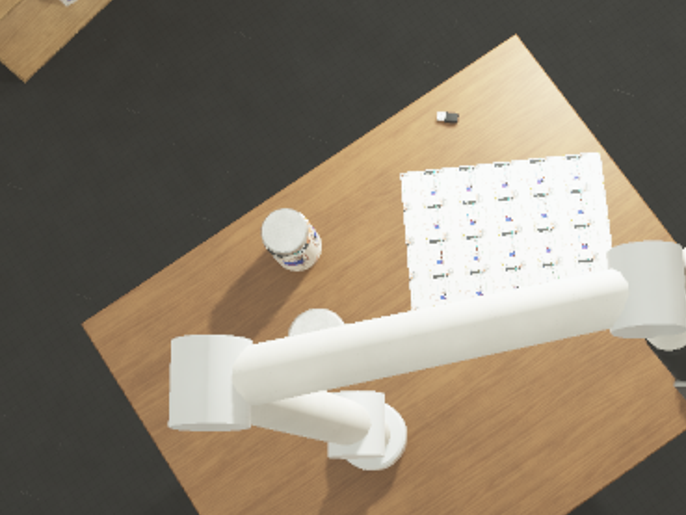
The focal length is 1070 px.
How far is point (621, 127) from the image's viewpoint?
7.721ft

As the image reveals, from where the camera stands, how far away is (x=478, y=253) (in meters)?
1.551

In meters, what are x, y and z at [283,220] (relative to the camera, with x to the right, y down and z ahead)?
(-0.080, -0.051, 1.510)

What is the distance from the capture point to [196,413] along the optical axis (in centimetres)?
95.1

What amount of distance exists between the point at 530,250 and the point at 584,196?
0.113m

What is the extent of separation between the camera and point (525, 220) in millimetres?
1552

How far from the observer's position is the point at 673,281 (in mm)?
958

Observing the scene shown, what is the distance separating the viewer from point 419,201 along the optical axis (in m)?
1.586

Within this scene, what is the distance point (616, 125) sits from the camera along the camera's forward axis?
92.78 inches

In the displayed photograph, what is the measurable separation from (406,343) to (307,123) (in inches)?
61.81

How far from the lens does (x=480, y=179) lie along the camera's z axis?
62.18 inches

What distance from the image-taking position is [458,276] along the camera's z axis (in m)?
1.548

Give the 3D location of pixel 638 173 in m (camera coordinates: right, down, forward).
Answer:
(0.652, -0.187, 2.320)

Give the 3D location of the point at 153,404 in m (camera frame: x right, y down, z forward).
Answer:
(-0.270, 0.212, 1.576)
